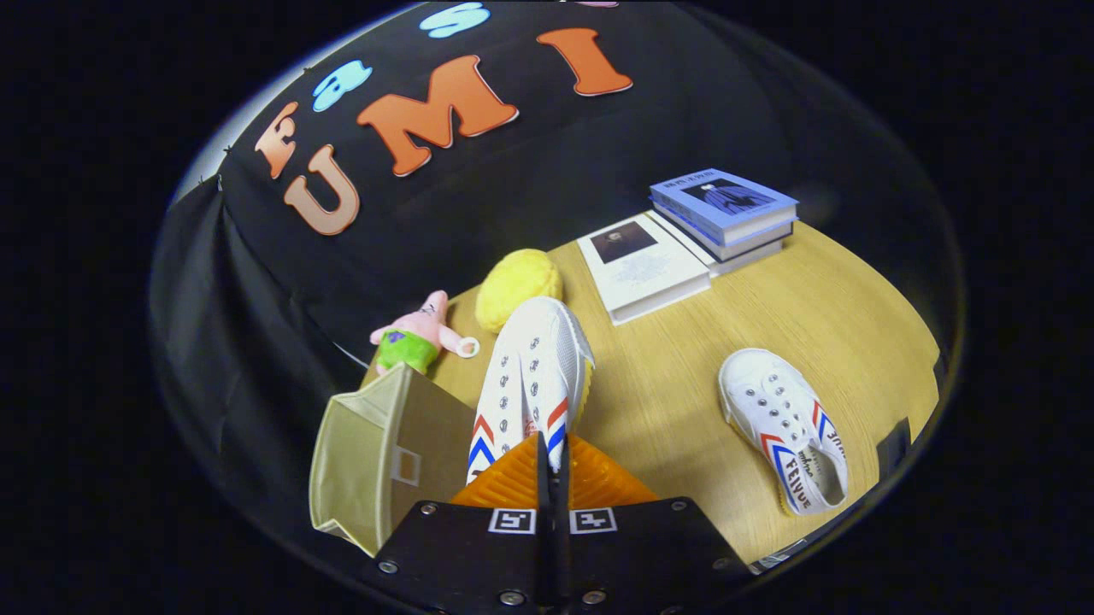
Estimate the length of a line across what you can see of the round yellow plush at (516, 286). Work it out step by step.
Physical size ~ 15.9 cm
Edge pixels: (475, 308), (556, 266)
Apparent size = sqrt((556 - 475)**2 + (308 - 266)**2) = 91 px
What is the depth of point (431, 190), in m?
0.65
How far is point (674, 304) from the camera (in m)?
0.40
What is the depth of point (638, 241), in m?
0.51
